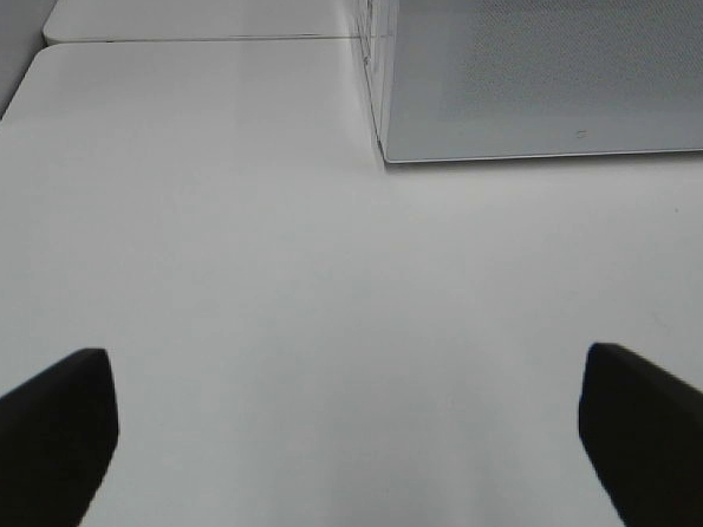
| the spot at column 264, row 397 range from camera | 372 millimetres |
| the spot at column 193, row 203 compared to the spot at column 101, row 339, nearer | the spot at column 101, row 339 |
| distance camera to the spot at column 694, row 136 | 489 millimetres |
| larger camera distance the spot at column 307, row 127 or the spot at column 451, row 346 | the spot at column 307, row 127 |
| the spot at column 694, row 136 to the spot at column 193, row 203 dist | 422 millimetres |
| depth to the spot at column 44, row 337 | 400 millimetres |
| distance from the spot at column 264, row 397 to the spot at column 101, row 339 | 122 millimetres |
